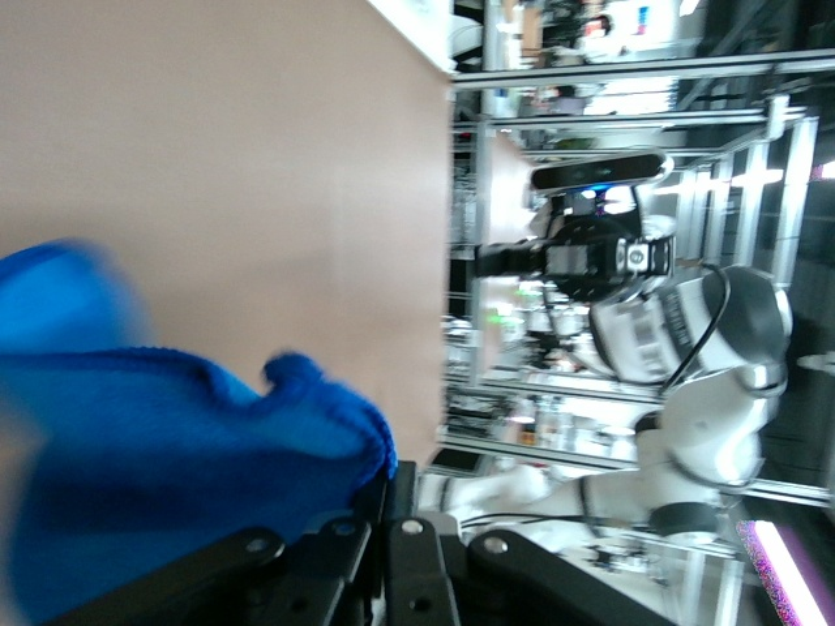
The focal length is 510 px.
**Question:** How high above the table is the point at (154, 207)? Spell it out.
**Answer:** Zero centimetres.

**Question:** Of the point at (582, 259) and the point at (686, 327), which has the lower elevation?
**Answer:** The point at (582, 259).

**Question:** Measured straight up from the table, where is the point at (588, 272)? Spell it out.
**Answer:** Forty-four centimetres.

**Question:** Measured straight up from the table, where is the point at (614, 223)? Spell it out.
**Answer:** Forty-six centimetres.

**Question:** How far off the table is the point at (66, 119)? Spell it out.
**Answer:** Zero centimetres.

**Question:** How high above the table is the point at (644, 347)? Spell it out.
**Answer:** Fifty centimetres.

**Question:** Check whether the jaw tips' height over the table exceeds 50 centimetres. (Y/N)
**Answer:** N.

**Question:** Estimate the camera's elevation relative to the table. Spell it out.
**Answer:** Forty-four centimetres.

